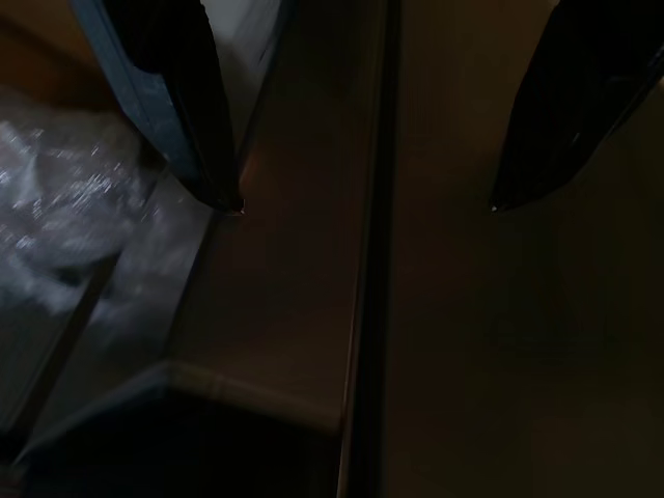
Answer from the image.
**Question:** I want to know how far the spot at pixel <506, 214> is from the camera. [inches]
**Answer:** Approximately 4.7 inches

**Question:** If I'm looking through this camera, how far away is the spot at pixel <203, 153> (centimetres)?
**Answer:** Approximately 7.9 centimetres

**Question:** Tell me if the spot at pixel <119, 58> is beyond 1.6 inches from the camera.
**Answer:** Yes

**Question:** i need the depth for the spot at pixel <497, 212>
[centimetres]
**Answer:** Approximately 11.6 centimetres

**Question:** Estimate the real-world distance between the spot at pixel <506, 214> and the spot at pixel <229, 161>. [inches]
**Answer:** Approximately 3.0 inches

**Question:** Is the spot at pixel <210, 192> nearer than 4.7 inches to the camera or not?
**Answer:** Yes

